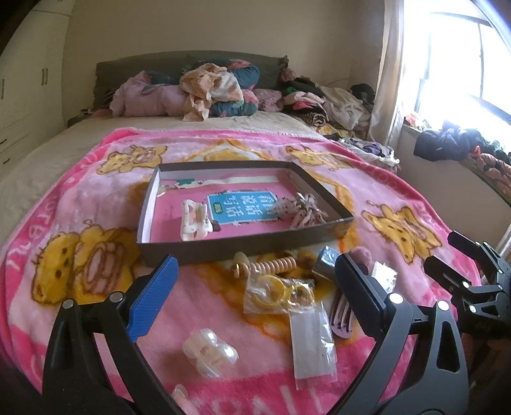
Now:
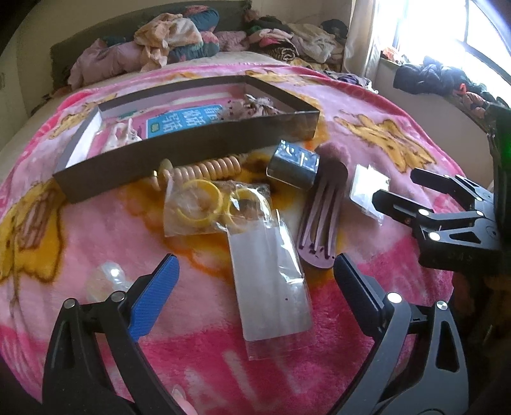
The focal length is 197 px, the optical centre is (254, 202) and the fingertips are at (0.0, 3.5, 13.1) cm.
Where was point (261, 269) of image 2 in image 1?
[309, 338]
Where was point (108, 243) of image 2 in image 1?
[193, 311]
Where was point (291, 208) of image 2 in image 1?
[327, 296]
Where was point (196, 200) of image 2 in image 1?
[269, 291]
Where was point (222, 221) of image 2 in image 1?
[285, 307]
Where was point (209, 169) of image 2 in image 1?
[275, 266]
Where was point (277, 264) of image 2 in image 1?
[319, 336]
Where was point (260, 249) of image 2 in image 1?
[309, 326]
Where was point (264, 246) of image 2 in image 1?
[312, 324]
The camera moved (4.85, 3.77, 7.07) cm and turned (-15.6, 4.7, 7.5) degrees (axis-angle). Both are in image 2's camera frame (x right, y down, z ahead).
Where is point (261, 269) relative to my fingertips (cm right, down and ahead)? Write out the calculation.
In image 1: (309, 338)
Lens distortion: too large to triangulate
Estimated depth ≈ 11.1 cm
Right of the camera = (x − centre x) × depth ÷ focal length = (261 − 254) × 11.1 ÷ 197 = 0.4 cm
Down from the camera = (y − centre y) × depth ÷ focal length = (269 − 202) × 11.1 ÷ 197 = 3.8 cm
Offset = (right, down, depth) − fingertips = (0.4, 3.8, 11.1) − (0.0, 3.5, 13.1) = (0.4, 0.3, -2.0) cm
Would closing now pinch that exact spot? yes
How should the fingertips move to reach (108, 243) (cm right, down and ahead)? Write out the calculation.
In image 1: (193, 311)
Lens distortion: too large to triangulate
Estimated depth ≈ 11.9 cm
Right of the camera ≈ -11.4 cm
Down from the camera ≈ 3.1 cm
Offset = (right, down, depth) − fingertips = (-11.4, 3.1, 11.9) − (0.0, 3.5, 13.1) = (-11.4, -0.4, -1.2) cm
Would closing now pinch that exact spot? no
